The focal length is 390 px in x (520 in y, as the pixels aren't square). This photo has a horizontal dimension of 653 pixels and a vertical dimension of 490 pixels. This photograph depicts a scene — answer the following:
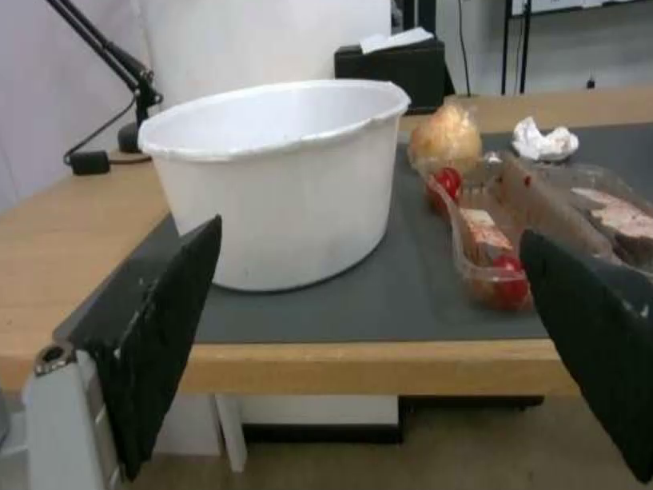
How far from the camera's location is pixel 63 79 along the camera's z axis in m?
0.891

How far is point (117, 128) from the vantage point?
914 mm

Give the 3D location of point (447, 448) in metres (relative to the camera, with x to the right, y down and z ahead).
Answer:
(0.361, 0.456, 1.145)

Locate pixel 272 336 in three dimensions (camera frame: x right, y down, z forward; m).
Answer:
(-0.040, 0.050, 0.288)

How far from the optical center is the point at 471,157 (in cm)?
43.4

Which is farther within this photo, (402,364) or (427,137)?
(427,137)

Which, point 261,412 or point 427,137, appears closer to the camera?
point 427,137

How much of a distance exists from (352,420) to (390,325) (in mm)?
943

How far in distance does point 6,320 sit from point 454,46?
290.7cm

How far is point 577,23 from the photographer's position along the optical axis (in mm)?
2618

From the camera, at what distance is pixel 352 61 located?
0.695m

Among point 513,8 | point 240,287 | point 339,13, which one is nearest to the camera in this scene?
point 240,287

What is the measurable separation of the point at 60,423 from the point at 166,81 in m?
0.937

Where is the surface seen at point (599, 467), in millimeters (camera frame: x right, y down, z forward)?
(766, 467, 1052)

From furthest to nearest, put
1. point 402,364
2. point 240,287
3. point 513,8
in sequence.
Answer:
point 513,8
point 240,287
point 402,364

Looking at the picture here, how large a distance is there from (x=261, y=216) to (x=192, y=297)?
0.168 metres

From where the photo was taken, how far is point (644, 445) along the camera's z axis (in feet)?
0.240

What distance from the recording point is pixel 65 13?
0.672 m

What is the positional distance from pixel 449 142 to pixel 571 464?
1.010 meters

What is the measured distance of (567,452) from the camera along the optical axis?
3.593 ft

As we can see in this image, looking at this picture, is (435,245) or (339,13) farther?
(339,13)

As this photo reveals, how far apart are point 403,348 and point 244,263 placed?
129mm

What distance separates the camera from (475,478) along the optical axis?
107.3 centimetres
